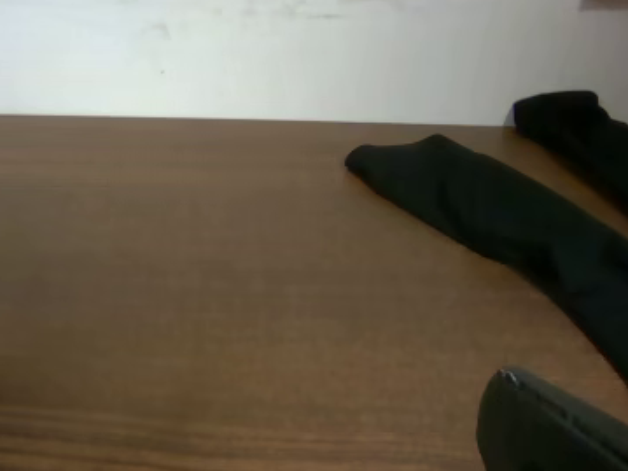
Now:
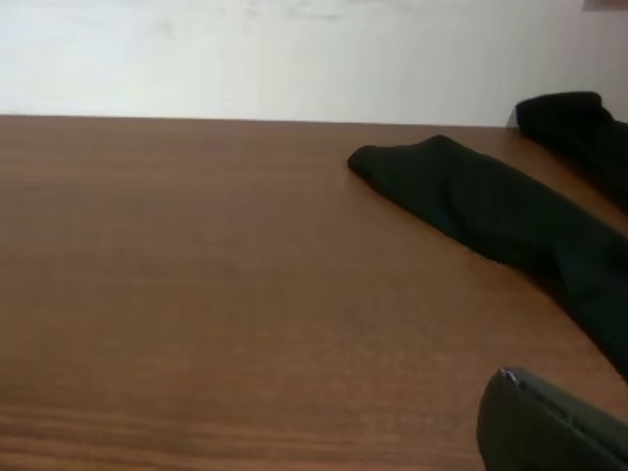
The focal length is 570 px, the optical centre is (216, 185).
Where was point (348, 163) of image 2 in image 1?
[346, 163]
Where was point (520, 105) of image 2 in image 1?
[517, 104]
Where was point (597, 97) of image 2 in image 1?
[593, 95]
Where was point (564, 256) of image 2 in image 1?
[561, 255]
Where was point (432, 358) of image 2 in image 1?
[430, 357]
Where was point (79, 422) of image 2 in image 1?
[77, 422]
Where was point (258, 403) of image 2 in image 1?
[255, 403]
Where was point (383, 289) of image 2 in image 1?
[381, 288]
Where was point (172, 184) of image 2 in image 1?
[170, 184]
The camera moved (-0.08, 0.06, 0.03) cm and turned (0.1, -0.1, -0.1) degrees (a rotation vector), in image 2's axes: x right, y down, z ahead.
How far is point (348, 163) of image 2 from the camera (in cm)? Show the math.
Same point in image 1: (346, 163)
Lens distortion: small
With the camera's turn undone = (346, 163) rotated by (-0.1, 0.1, 0.1) degrees = (347, 164)
Shift in x = 347 - 348 = -1 px, too small to triangulate
Estimated depth ≈ 53.9 cm
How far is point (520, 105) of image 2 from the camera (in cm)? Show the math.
Same point in image 1: (517, 104)
Lens distortion: small
With the camera's turn undone = (517, 104) rotated by (-0.1, 0.1, 0.1) degrees = (518, 105)
Shift in x = 518 - 520 = -2 px, too small to triangulate
Estimated depth ≈ 61.6 cm
